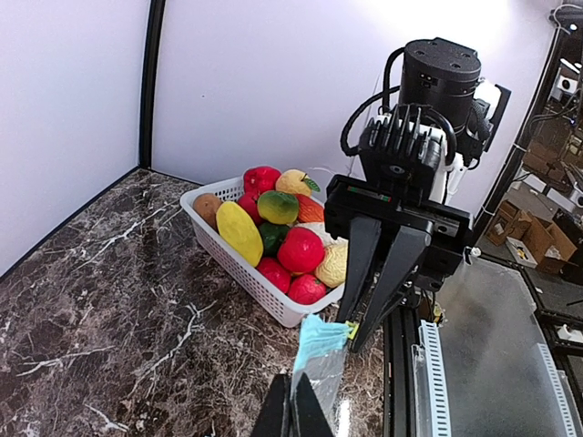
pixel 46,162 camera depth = 50.5 centimetres
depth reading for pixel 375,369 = 47.0 centimetres
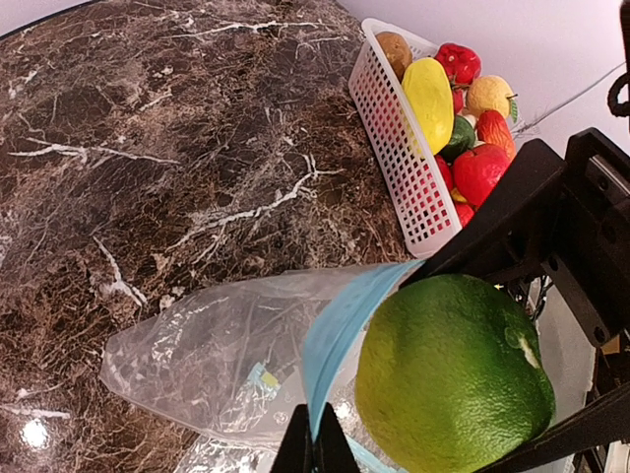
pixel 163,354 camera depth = 23.2 centimetres
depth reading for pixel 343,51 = 50.7 centimetres
